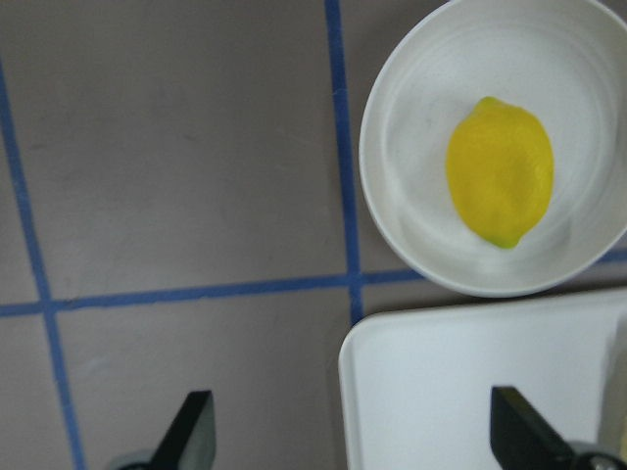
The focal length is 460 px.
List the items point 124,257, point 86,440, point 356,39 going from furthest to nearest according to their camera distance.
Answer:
point 86,440 > point 124,257 > point 356,39

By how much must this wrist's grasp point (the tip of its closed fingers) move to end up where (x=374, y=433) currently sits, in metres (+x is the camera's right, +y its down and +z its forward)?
(0.036, 0.102, 0.207)

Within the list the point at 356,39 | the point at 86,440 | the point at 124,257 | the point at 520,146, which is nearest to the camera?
the point at 520,146

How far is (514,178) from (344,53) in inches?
5.56

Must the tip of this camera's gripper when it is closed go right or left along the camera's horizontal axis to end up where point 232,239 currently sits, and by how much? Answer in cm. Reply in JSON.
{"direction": "left", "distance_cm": 7.3}

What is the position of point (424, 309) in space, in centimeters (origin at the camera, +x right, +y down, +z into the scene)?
(8.3, 5.7, 34.8)

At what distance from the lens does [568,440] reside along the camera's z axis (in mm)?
366

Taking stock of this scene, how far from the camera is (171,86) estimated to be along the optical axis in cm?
31.8

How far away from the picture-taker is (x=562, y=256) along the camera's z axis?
32.3cm

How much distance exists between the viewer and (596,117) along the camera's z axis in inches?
12.40

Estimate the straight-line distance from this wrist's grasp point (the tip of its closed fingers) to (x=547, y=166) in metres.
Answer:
0.186

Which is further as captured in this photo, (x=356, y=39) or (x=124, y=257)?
(x=124, y=257)

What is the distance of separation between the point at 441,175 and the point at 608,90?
12.4cm

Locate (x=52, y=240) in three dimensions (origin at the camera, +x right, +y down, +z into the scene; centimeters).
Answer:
(-19.7, 0.4, 34.1)

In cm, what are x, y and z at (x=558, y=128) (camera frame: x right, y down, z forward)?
(17.0, -7.4, 31.8)

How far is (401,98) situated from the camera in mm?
312

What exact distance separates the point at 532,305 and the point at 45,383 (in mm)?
387

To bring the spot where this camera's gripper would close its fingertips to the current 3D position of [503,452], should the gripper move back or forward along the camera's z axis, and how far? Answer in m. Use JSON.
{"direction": "back", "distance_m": 0.024}

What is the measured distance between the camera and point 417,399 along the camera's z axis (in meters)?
0.361

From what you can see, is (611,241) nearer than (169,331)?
Yes

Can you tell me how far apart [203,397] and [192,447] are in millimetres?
19

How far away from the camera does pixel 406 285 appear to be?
1.133 feet

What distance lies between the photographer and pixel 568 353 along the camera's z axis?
0.352m

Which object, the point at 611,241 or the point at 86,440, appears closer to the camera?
the point at 611,241

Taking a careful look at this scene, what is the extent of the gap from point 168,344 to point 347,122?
0.218m

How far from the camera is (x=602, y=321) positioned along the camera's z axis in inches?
13.65

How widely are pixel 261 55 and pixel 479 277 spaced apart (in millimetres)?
218
